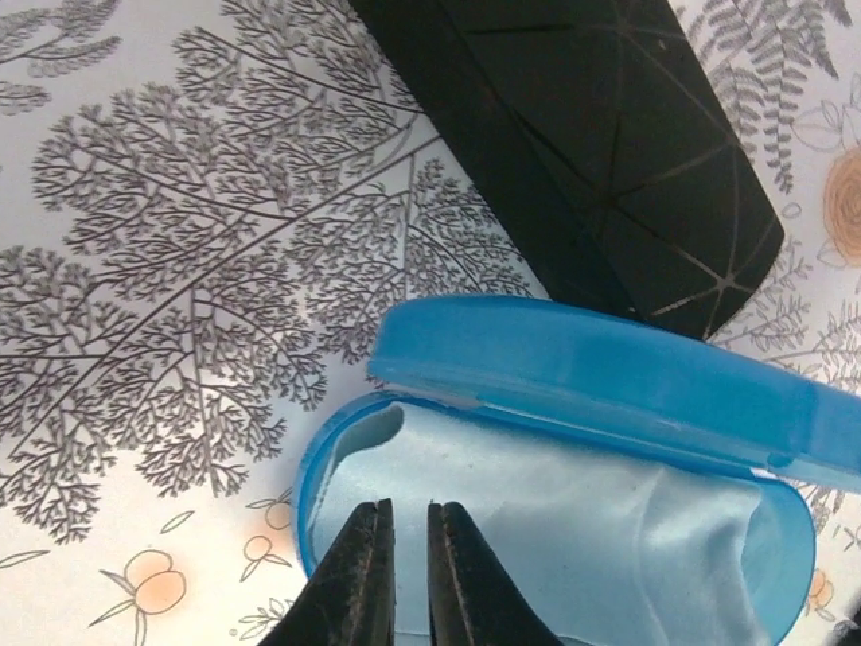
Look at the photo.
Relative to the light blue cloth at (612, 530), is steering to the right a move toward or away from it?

toward

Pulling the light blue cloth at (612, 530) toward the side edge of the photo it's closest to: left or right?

right

